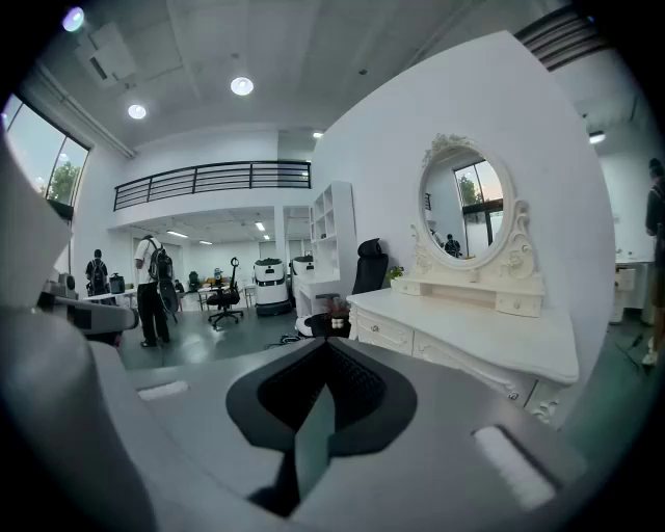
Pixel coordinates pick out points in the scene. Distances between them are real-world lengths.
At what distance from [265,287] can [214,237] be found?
3.23m

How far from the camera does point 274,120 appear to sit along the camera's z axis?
3.06m

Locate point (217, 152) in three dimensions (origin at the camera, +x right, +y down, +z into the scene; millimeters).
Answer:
(-3000, -2915, 3096)

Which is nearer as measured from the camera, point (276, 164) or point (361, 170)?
point (361, 170)

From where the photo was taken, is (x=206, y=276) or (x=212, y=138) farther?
(x=206, y=276)

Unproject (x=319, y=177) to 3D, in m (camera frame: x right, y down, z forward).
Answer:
(-0.250, -1.799, 3.067)

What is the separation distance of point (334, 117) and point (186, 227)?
209.82 inches

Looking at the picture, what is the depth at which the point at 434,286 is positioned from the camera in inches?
29.09

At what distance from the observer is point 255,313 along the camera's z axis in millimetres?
2888

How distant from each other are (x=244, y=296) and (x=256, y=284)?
1.00 metres

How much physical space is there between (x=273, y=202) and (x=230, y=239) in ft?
7.21

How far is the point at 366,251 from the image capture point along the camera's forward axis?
55.29 inches

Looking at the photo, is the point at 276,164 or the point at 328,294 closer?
the point at 328,294

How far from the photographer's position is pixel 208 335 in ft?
6.18

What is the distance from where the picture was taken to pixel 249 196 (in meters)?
3.34

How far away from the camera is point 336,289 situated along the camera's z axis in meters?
1.66

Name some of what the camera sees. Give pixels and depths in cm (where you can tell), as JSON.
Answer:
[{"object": "table", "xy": [469, 334], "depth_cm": 35.1}, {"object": "person", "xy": [154, 287]}, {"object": "knobbed drawer", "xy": [387, 330], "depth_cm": 61.4}]

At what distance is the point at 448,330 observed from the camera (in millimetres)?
397
